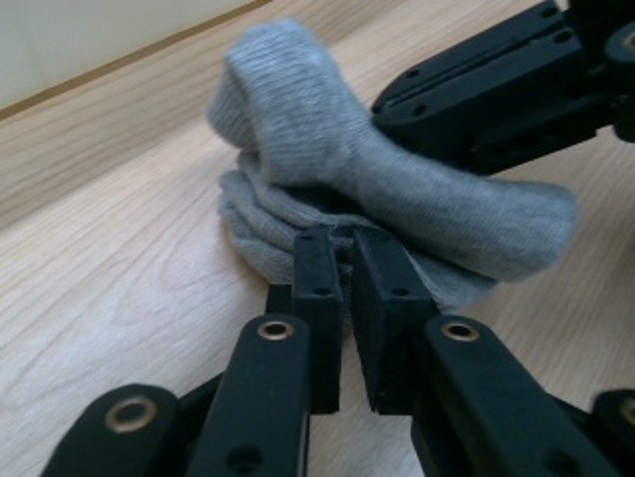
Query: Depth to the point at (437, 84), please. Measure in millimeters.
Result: approx. 89 millimeters
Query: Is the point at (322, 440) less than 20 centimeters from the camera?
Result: yes
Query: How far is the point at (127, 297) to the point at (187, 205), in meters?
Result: approx. 0.034 meters
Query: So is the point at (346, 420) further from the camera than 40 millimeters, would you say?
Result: yes
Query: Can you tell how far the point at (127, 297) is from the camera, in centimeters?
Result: approx. 11.3 centimeters
